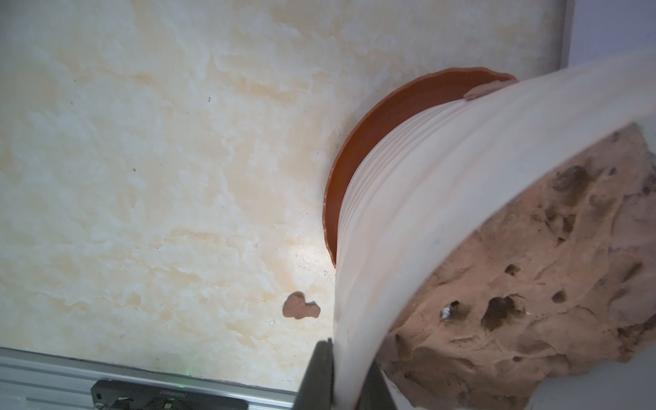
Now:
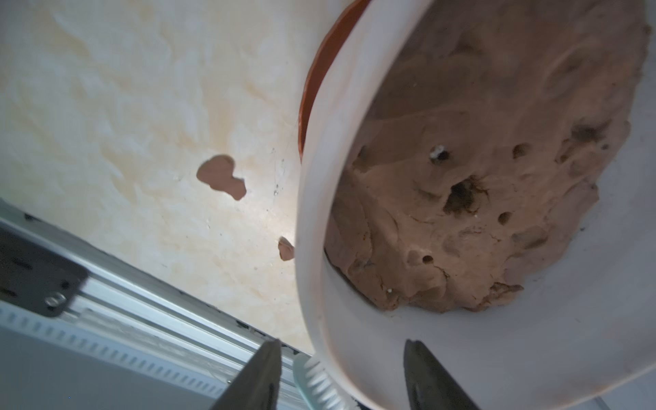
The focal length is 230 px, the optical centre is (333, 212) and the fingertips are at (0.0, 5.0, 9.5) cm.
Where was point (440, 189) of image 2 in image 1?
[471, 333]
